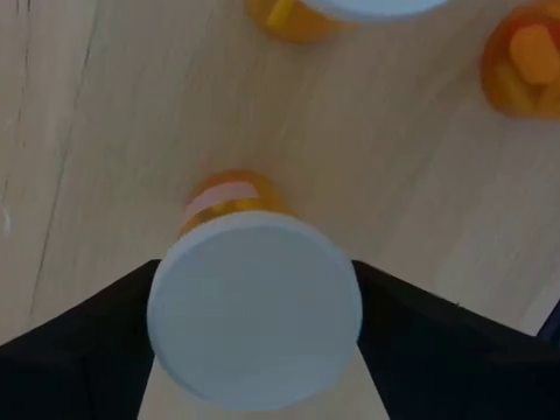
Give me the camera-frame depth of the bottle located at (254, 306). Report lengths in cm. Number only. 7.7
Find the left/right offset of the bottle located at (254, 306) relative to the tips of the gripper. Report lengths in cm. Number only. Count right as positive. -0.4
